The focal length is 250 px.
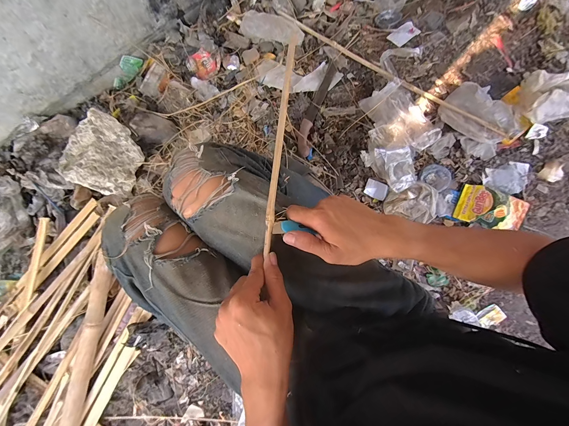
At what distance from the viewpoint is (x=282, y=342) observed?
0.888ft

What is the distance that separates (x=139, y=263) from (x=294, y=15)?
40.52 inches

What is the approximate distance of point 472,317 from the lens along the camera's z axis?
2.340 ft

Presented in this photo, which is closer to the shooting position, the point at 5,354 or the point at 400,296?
the point at 400,296

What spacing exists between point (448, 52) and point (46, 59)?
1.245m

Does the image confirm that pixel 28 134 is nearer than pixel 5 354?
No

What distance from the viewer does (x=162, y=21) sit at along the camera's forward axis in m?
0.831

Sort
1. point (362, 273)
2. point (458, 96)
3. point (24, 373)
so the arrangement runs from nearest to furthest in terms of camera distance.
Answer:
1. point (362, 273)
2. point (24, 373)
3. point (458, 96)

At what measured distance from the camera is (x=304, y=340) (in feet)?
1.289

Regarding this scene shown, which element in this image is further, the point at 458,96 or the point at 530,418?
the point at 458,96

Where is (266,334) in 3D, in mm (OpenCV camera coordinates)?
(-19, 128, 266)

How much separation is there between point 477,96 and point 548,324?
0.816 metres

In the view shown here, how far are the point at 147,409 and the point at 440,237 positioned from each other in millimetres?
837

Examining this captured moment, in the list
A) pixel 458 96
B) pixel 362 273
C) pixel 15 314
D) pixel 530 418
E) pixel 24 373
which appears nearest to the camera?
pixel 530 418

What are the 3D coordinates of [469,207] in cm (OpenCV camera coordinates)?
(56.5, -1.7, 76.9)

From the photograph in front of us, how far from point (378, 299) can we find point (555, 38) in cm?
115.3

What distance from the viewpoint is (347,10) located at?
95.6 cm

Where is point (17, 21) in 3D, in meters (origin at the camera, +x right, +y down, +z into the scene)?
(-0.641, -0.459, 0.604)

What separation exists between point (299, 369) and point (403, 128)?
73.8 cm

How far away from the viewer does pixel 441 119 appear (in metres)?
0.820

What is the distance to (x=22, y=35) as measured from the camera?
2.051ft

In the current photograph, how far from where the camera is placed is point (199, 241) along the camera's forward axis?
14.19 inches

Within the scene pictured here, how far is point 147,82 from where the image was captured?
0.846 metres
